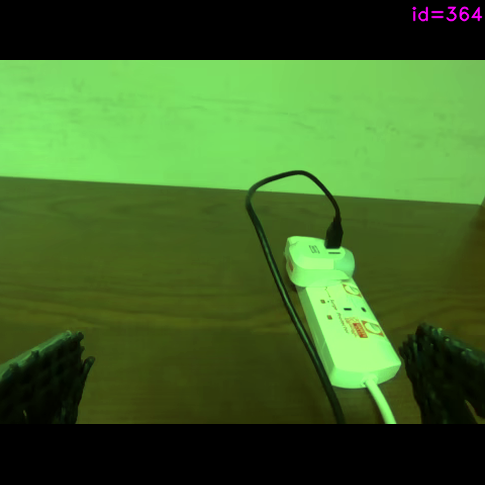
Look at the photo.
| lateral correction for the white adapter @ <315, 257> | right |
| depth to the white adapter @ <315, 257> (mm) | 347 |
